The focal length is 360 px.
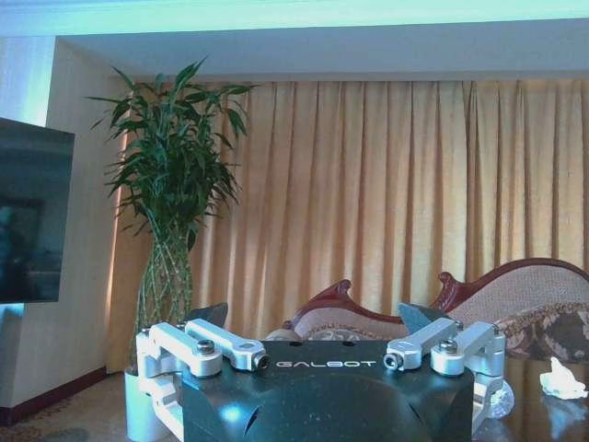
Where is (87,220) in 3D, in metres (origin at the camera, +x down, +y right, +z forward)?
(-0.035, -1.472, 2.538)

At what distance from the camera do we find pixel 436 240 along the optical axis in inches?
100.63

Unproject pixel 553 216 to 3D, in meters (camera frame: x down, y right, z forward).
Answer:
(-0.060, 1.791, 2.505)

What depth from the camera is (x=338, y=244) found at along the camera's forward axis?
2639mm

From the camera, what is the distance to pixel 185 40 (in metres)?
2.188

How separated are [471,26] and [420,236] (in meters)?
1.312

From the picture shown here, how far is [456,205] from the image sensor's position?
2533 mm

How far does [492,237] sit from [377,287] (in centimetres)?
88.3

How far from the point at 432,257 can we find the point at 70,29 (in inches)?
108.13

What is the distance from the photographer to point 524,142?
8.451ft

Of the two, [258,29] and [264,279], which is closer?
[258,29]

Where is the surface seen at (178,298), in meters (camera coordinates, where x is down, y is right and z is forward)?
(0.432, -0.698, 2.129)

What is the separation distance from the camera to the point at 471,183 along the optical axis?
2577 millimetres

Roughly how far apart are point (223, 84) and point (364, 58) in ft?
3.728

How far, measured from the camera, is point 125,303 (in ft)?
9.136

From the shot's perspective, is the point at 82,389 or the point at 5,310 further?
the point at 82,389

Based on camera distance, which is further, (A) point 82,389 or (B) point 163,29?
(A) point 82,389

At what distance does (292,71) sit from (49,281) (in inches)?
79.30

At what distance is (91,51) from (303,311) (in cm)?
216.7

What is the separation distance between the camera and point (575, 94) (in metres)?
2.559

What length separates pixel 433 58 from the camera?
229.1 centimetres
